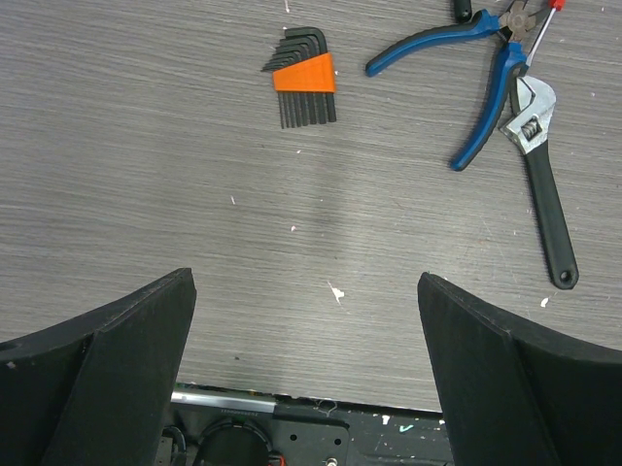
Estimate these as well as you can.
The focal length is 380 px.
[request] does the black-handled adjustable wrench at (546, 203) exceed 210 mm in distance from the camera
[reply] yep
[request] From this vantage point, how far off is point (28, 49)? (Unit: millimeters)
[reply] I'd estimate 308 mm.
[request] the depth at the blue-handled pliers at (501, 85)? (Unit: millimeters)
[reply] I'd estimate 309 mm.
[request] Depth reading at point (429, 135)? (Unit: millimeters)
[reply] The camera is 327 mm from point (429, 135).
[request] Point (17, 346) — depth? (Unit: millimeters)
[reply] Looks like 73 mm.
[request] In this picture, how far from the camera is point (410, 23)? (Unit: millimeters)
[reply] Depth: 317 mm.
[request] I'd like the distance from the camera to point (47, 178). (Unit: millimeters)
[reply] Maybe 319 mm.
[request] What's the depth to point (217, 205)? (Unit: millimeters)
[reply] Approximately 326 mm.
